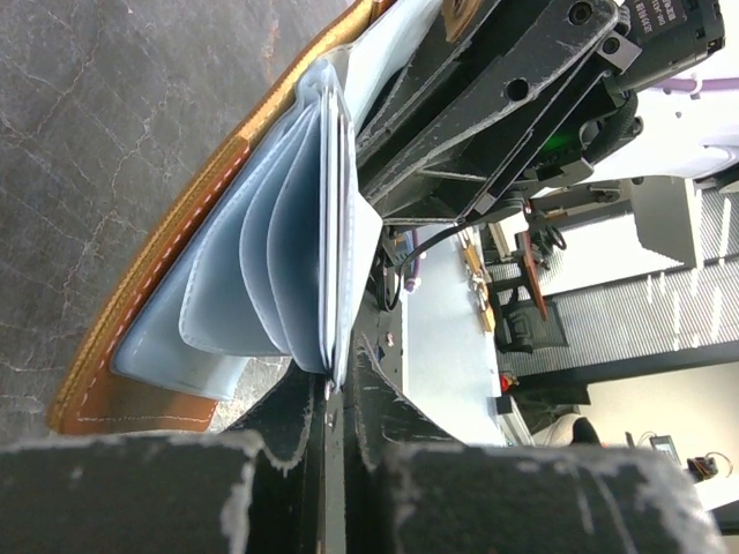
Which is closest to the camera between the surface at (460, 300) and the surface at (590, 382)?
surface at (460, 300)
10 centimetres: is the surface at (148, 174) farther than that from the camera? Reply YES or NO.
YES
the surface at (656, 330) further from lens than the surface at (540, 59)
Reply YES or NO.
YES
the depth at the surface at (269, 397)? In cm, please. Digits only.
9.2
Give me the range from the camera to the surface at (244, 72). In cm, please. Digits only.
29.8
